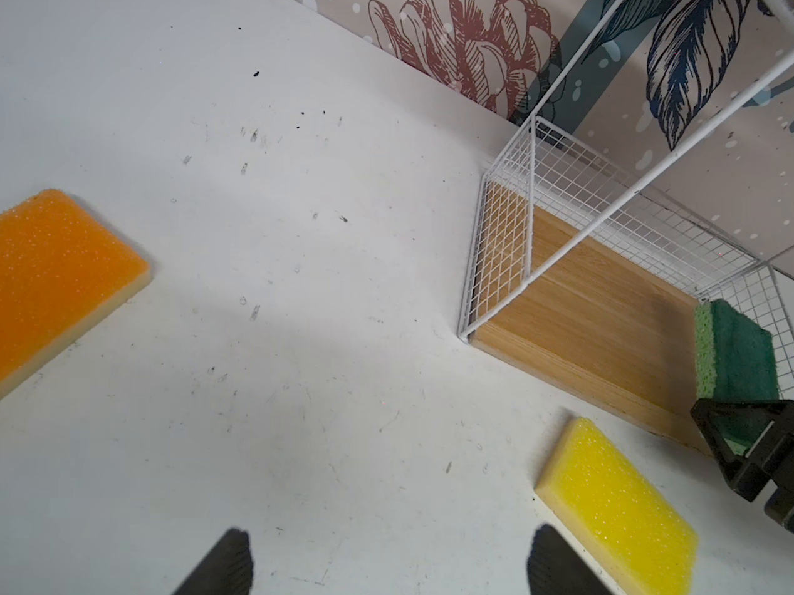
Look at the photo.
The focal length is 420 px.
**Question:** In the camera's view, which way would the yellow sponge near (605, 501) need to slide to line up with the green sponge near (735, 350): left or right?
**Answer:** Right

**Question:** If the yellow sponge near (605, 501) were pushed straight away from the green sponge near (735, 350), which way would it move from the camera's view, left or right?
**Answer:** Left

